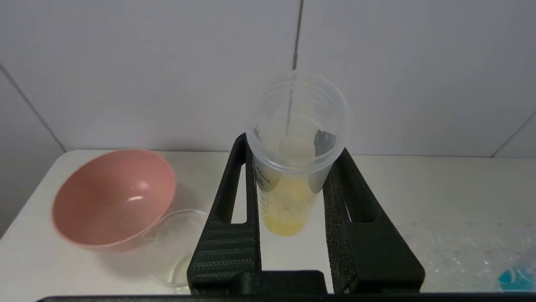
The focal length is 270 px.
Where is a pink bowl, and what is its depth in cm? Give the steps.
Pixel: (114, 196)
Edges: (80, 167), (147, 229)
Apparent span = √((147 − 80)² + (229 − 167)²) = 91 px
True span ≈ 12.5 cm
Depth = focal length × true span / apparent span = 270 × 12.5 / 91 = 37.1 cm
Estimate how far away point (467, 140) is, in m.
0.48
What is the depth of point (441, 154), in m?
0.51
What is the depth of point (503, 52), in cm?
35.4
